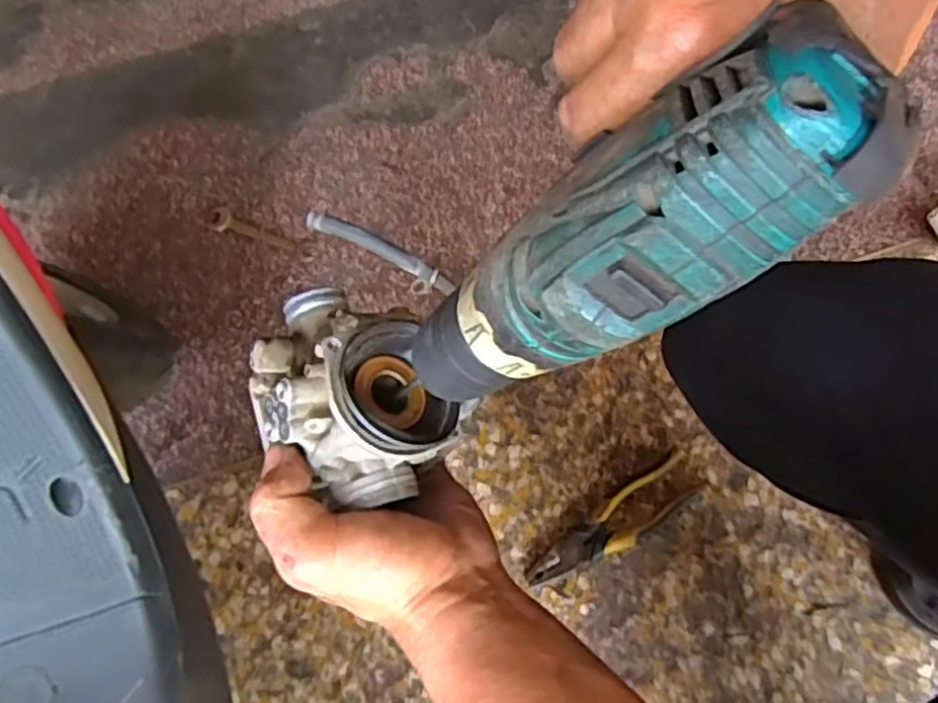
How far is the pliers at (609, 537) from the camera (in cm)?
69.4
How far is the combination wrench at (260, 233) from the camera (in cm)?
88.9
